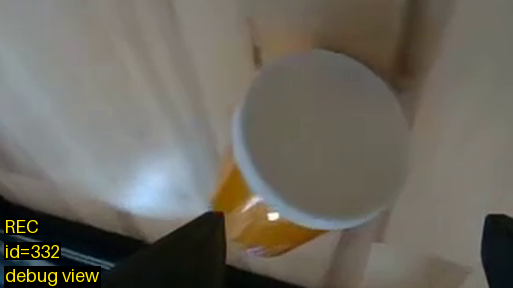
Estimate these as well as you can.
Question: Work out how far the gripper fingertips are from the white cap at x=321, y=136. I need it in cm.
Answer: 2.5cm

